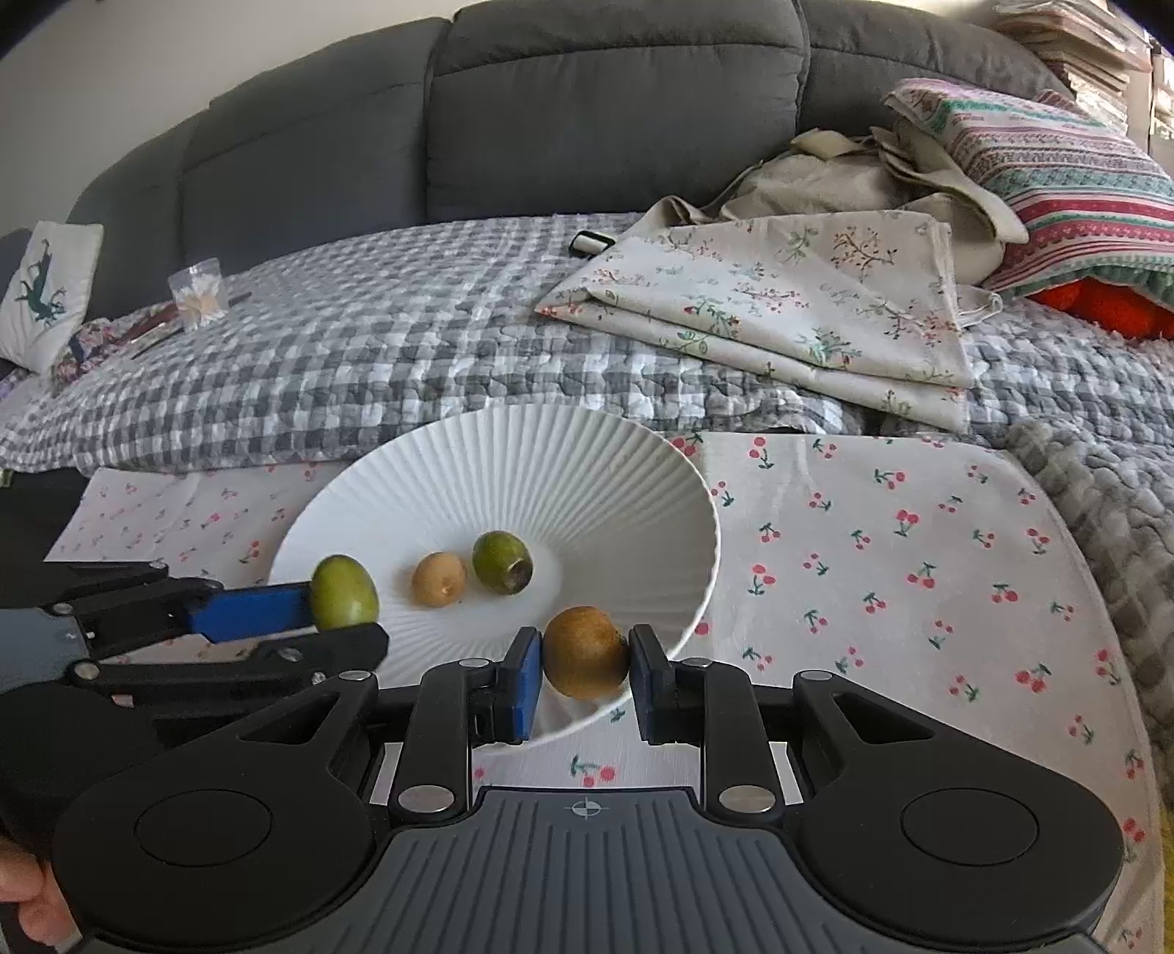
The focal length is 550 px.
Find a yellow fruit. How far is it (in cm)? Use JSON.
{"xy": [585, 650], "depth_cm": 13.1}
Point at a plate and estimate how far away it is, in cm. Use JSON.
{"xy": [613, 514], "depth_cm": 27.5}
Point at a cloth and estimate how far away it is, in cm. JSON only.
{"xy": [841, 303], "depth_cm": 37.2}
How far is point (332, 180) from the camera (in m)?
0.730
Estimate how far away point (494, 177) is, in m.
0.698
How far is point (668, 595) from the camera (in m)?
0.218
